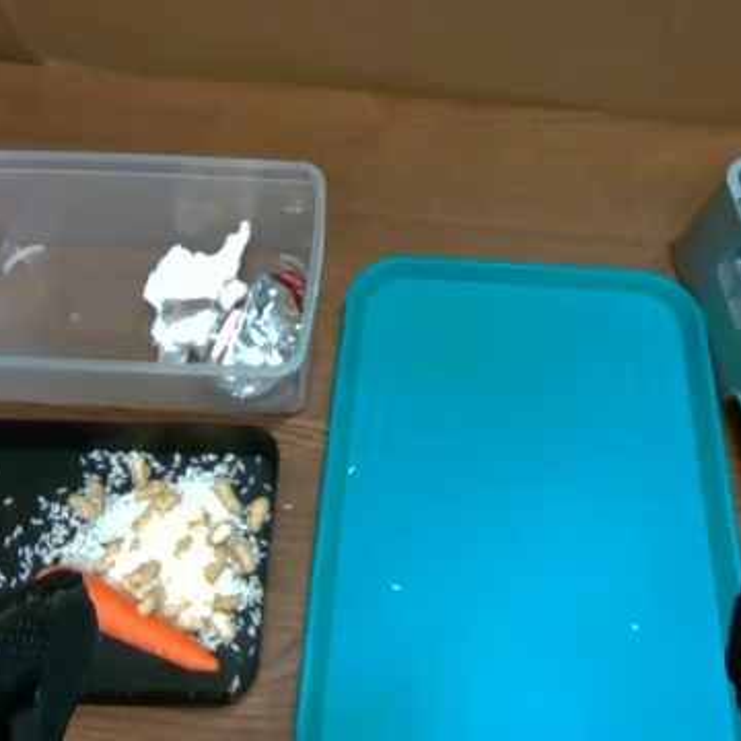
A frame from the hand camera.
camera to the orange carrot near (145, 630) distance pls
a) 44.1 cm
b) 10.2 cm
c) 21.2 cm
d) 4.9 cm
a

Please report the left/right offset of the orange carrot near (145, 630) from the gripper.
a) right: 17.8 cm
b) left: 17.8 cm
b

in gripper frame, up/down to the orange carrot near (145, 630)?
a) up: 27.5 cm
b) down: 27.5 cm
b

